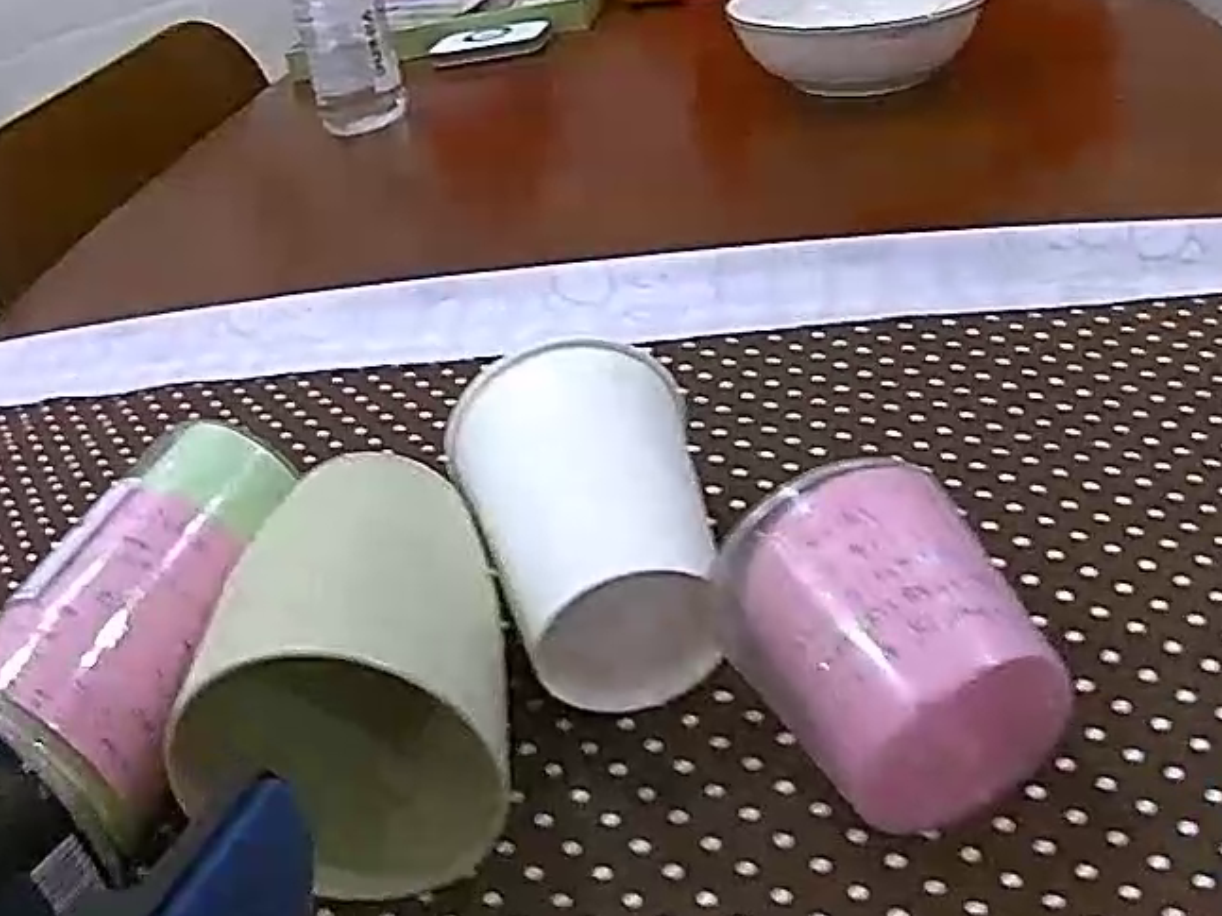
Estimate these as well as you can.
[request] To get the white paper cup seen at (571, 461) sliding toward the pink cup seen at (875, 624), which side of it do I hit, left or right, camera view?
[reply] Left
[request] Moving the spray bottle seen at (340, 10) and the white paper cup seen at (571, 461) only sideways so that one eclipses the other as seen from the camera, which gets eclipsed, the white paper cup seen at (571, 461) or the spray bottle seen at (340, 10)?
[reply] The spray bottle
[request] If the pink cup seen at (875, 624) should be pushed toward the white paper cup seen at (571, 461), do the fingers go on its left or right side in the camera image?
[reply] Right
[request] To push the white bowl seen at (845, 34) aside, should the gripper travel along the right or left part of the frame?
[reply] Right
